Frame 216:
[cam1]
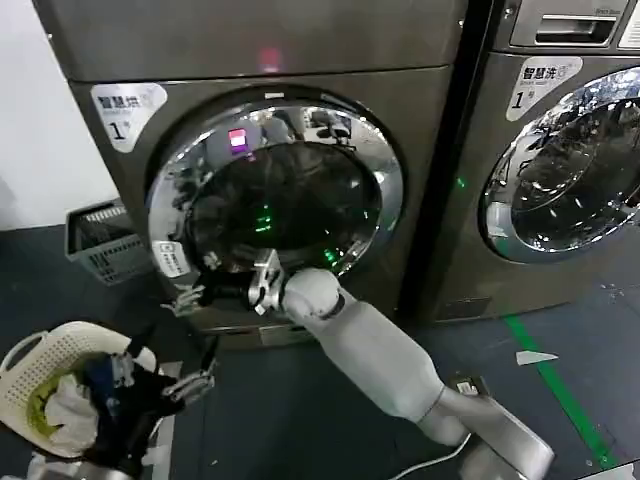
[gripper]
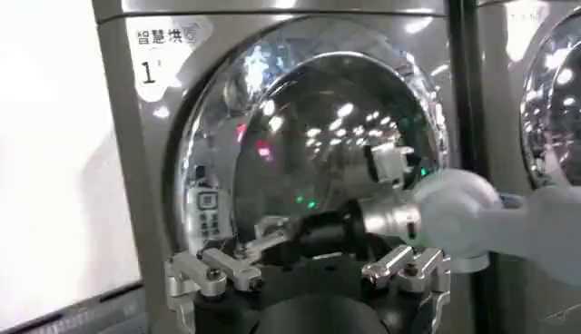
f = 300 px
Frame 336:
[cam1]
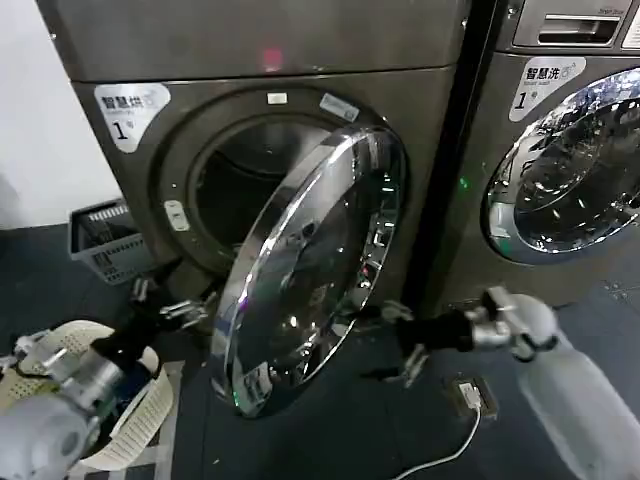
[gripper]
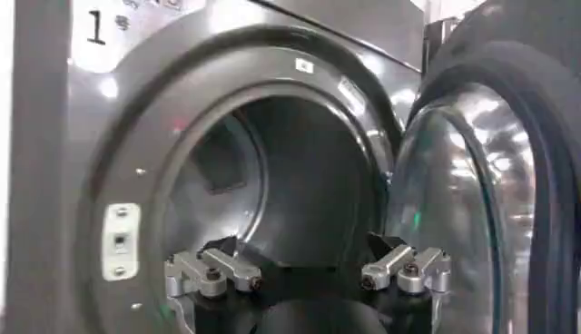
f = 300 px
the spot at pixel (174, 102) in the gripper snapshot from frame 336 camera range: 37.5 centimeters
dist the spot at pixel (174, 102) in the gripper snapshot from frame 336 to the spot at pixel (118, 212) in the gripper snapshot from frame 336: 14.9 centimeters
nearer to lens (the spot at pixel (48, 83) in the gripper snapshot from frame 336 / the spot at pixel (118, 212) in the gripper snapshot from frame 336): The spot at pixel (48, 83) in the gripper snapshot from frame 336
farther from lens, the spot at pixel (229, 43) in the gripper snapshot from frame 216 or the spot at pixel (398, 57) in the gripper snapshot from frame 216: The spot at pixel (398, 57) in the gripper snapshot from frame 216
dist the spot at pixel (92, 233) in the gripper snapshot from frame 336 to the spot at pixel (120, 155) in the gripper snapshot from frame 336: 9.2 centimeters
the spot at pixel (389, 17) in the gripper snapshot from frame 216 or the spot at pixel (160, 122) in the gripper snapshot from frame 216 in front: The spot at pixel (160, 122) in the gripper snapshot from frame 216
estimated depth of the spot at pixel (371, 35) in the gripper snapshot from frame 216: 58.8 centimeters
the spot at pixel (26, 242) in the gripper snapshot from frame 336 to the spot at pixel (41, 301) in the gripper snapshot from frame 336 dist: 6.5 centimeters
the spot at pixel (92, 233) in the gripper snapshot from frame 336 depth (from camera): 33.3 centimeters
